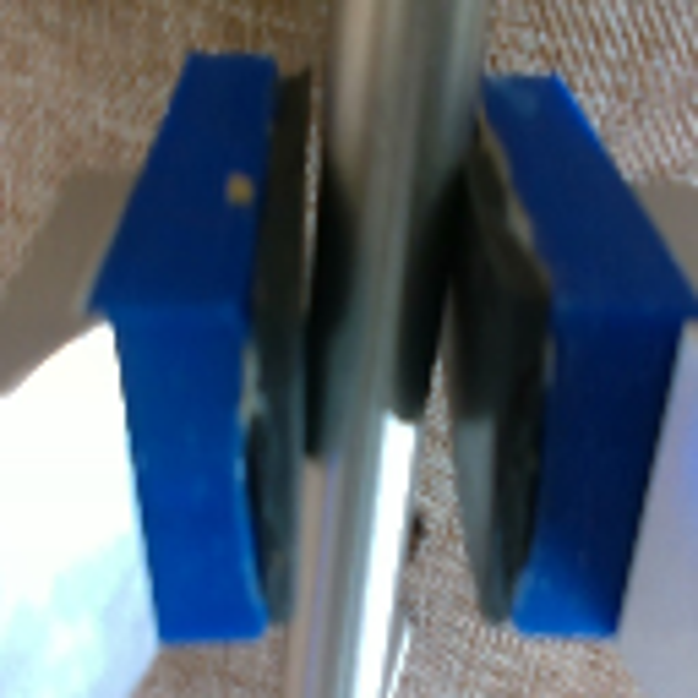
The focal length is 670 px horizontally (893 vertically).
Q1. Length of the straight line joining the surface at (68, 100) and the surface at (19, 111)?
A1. roughly 1.4 cm

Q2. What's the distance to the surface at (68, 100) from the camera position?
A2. 17.0 cm or so.

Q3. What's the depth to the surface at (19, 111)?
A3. 17.2 cm or so.

